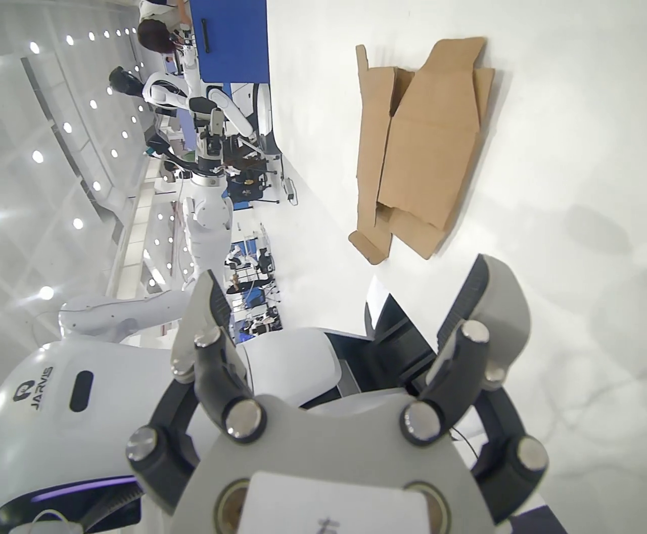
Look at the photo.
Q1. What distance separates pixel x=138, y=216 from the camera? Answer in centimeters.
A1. ~553 centimetres.

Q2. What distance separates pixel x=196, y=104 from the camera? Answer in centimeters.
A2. ~50 centimetres.

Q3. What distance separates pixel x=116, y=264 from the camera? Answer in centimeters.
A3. ~494 centimetres.

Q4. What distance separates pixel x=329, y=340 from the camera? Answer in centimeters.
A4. ~61 centimetres.

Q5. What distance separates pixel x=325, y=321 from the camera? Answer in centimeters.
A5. ~256 centimetres.

